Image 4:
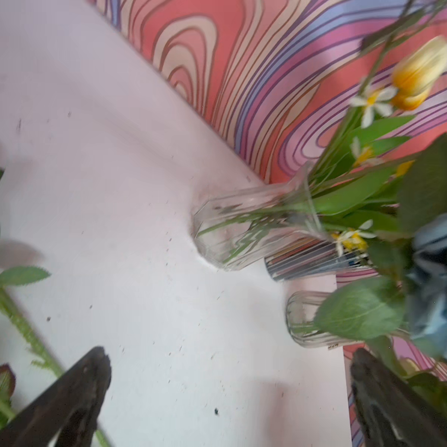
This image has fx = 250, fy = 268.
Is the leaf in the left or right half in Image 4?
right
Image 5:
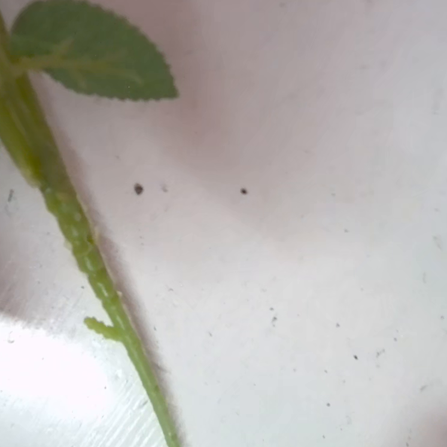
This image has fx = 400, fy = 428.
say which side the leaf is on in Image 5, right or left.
left
